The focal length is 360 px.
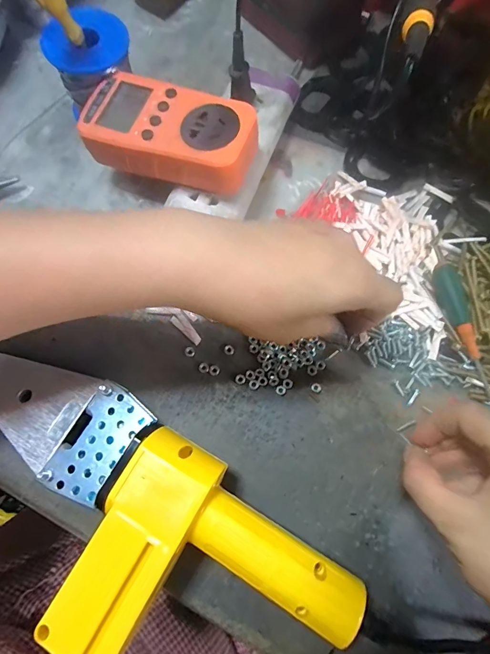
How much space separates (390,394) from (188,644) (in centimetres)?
27.4

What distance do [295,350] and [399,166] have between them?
0.20 metres

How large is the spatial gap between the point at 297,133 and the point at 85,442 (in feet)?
1.02

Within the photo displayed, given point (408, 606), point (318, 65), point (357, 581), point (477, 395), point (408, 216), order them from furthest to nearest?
point (318, 65) → point (408, 216) → point (477, 395) → point (408, 606) → point (357, 581)

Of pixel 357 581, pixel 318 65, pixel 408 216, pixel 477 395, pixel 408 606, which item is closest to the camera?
pixel 357 581

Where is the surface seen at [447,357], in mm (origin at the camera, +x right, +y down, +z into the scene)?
(155, 23, 273)

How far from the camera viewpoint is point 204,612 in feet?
0.73

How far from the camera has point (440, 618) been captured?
22.5 centimetres

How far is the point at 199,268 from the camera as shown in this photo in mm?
162

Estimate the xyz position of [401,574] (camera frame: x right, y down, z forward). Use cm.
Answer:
(10.2, 16.2, 23.3)

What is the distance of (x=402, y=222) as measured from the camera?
30.5 centimetres

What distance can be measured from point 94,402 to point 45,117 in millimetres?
270

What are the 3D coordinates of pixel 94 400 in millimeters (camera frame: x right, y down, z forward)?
(-99, 48, 235)

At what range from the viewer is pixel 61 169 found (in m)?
0.31

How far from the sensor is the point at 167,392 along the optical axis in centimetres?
26.2

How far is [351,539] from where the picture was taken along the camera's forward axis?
23.9cm

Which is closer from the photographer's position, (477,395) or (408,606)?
(408,606)

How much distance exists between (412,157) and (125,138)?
0.813 ft

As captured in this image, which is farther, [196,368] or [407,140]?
[407,140]

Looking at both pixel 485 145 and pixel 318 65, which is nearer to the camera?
pixel 485 145

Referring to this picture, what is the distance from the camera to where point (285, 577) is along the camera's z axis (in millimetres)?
187

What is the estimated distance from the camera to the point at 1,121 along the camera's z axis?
1.056 ft

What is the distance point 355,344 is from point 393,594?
16.5 centimetres
